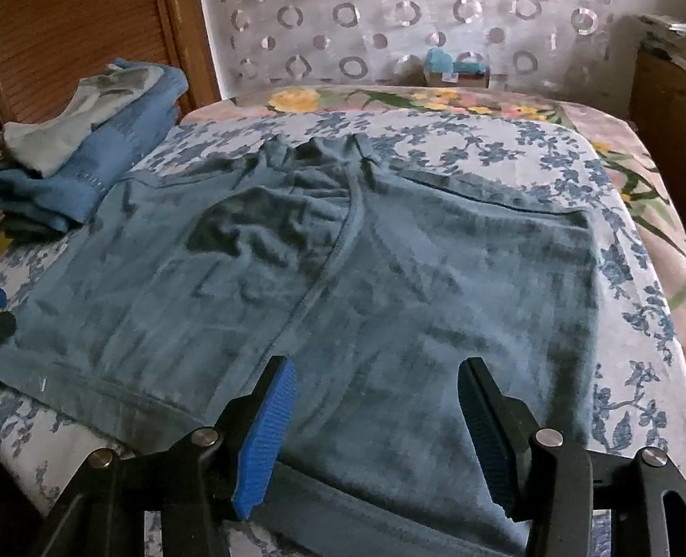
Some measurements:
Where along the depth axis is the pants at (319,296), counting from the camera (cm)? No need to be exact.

Roughly 20cm from the viewpoint.

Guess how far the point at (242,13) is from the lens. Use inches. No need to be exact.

Somewhere near 70in.

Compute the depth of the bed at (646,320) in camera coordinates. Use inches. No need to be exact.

Depth: 6in.

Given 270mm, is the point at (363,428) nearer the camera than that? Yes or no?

Yes.

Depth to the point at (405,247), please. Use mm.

Estimated at 222mm.

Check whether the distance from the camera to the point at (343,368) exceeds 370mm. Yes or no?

No.

